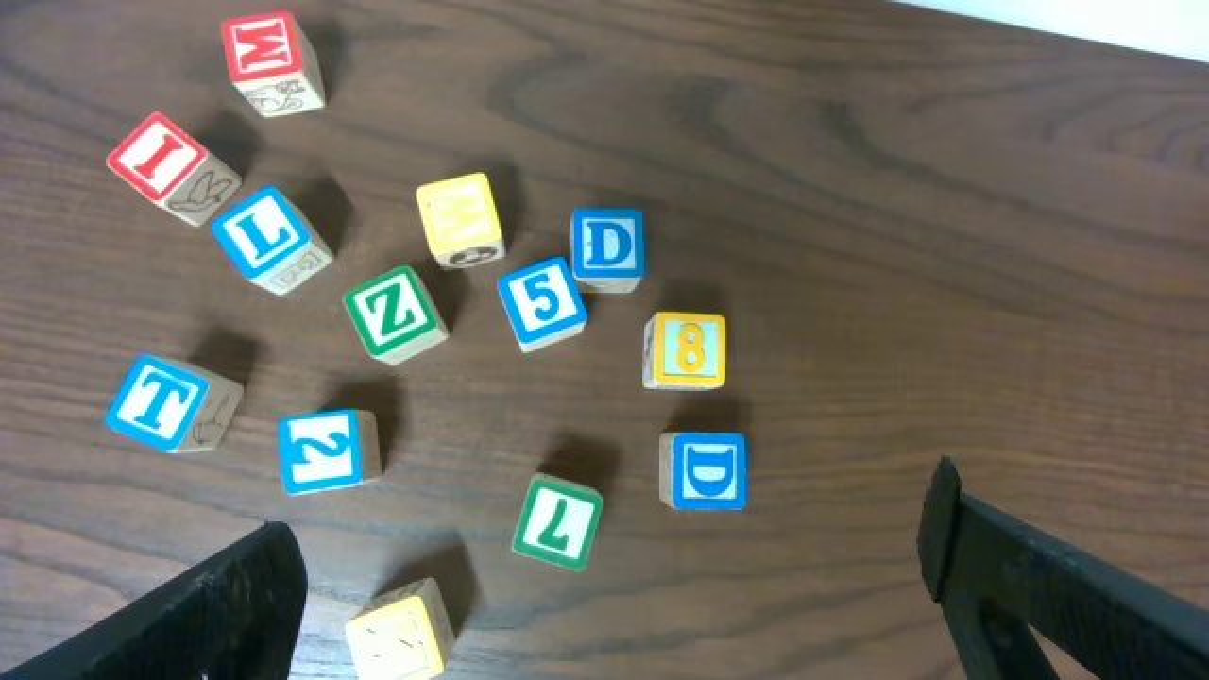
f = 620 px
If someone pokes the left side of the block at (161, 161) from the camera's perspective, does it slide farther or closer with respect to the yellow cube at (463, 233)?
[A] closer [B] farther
[A]
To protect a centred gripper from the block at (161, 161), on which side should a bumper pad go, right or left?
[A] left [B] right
[A]
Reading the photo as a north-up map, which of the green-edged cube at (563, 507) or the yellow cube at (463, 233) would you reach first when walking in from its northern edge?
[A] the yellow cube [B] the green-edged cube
[A]
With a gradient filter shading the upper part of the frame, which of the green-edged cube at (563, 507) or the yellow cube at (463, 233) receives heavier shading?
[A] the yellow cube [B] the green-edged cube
[A]
